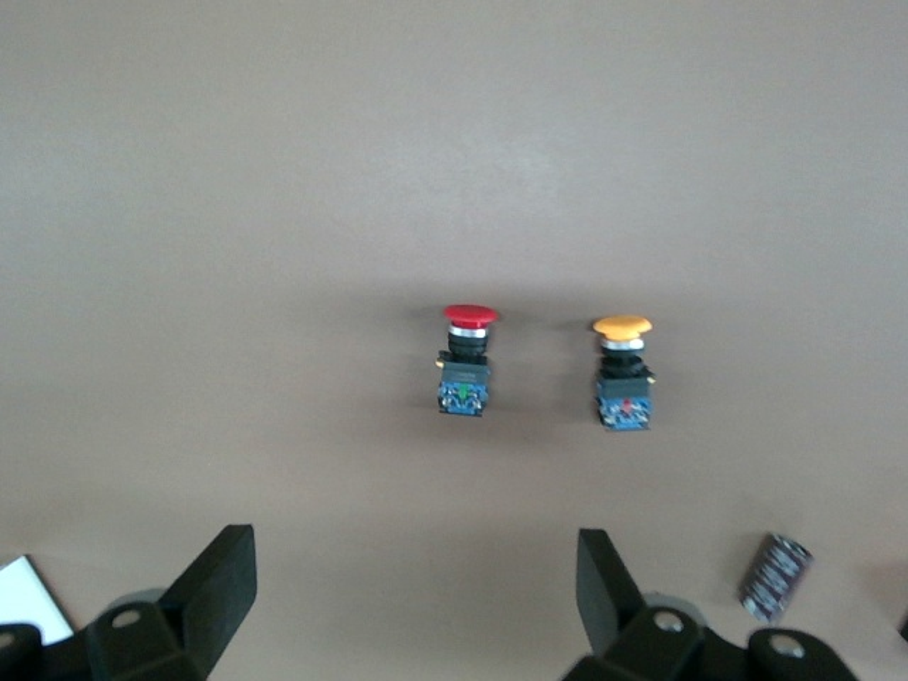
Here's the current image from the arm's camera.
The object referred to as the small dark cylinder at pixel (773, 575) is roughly 6.5 centimetres long.
